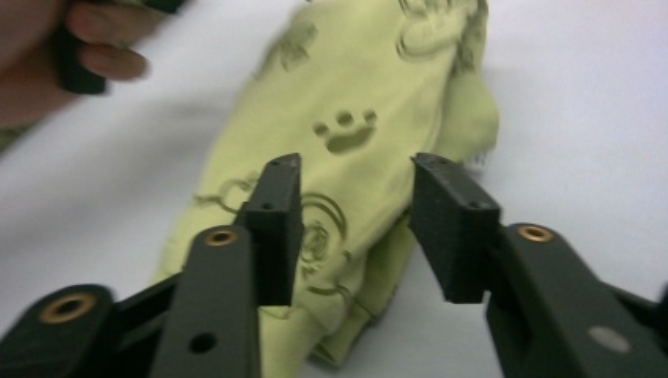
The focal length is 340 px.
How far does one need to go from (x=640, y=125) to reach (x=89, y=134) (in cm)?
37.0

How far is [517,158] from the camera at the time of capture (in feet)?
0.536

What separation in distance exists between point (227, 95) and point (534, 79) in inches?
8.45

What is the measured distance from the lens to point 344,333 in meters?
0.131

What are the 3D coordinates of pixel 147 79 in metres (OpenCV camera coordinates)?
(-0.179, -0.105, 0.327)

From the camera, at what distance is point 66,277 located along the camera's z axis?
0.186 meters

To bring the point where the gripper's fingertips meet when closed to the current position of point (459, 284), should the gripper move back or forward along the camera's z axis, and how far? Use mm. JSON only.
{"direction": "back", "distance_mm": 35}

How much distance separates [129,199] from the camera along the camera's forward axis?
0.216 meters

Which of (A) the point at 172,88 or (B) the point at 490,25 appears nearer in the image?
(B) the point at 490,25

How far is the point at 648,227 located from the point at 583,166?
0.116 ft

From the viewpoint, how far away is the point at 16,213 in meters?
0.239

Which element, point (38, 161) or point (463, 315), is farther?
point (38, 161)

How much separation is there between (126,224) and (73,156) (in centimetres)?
11.6

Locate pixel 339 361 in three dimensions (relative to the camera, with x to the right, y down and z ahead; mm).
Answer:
(2, 64, 126)

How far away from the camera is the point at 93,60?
197 millimetres

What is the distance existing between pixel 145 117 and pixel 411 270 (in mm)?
251

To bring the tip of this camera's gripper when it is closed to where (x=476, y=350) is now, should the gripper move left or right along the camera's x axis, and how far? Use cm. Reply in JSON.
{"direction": "right", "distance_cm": 4.1}

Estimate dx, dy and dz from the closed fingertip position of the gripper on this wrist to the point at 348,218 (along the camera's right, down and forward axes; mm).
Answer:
(-3, 4, 12)

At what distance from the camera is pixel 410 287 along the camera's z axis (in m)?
0.139

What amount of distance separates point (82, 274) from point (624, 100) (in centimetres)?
29.8

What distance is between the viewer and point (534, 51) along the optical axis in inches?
8.38

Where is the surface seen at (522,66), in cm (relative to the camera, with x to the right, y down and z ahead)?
(11.4, -7.4, 20.6)

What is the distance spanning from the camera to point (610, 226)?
0.431 ft

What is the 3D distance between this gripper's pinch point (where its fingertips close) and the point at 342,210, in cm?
1.5

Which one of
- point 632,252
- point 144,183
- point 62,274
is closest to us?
point 632,252

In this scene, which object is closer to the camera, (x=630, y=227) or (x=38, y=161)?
(x=630, y=227)

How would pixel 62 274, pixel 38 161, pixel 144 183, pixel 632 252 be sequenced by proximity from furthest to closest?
pixel 38 161 → pixel 144 183 → pixel 62 274 → pixel 632 252
